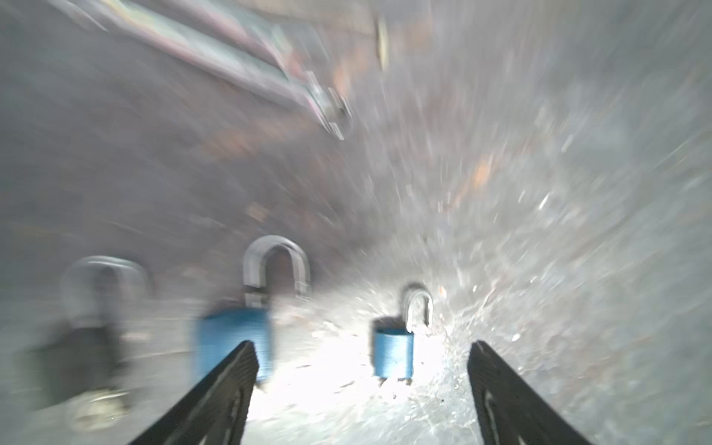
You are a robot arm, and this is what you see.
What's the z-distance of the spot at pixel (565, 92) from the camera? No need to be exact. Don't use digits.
nineteen centimetres
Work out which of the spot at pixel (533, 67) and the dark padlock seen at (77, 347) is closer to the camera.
the dark padlock seen at (77, 347)
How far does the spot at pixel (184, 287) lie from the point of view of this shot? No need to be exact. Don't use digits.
fourteen centimetres
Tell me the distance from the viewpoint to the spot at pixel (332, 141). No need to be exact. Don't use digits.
sixteen centimetres
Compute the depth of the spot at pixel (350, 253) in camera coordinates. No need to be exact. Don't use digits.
sixteen centimetres
